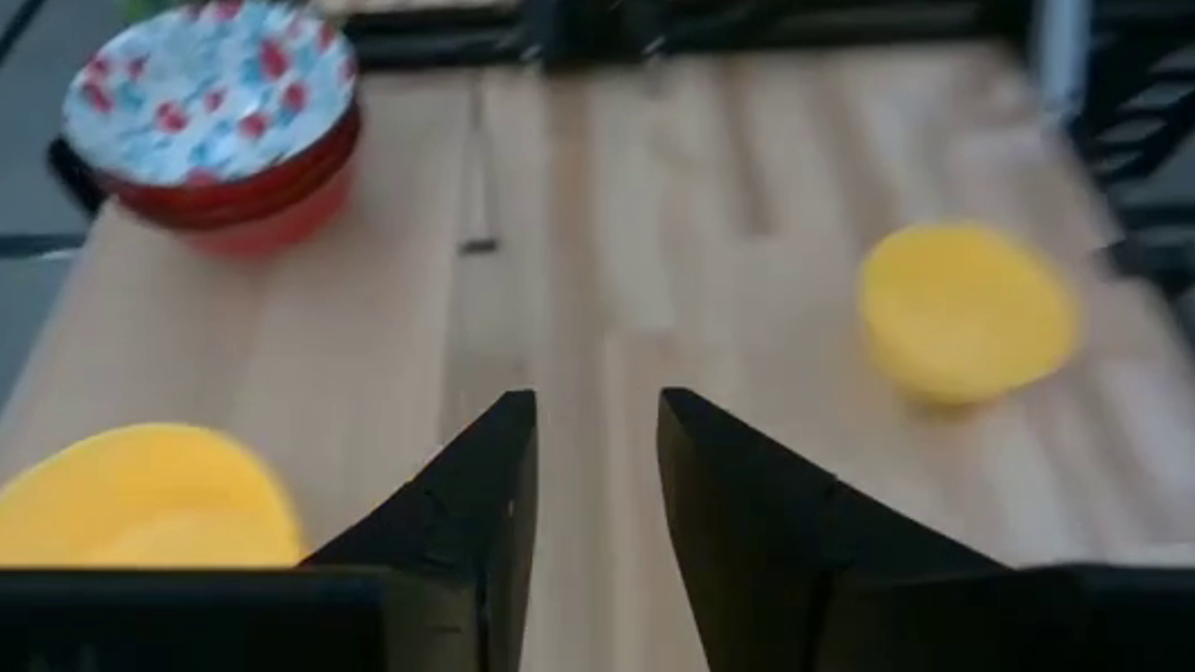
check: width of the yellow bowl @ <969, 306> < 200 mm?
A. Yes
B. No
A
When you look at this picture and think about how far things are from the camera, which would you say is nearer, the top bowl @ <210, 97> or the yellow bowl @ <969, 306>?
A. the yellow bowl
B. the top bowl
B
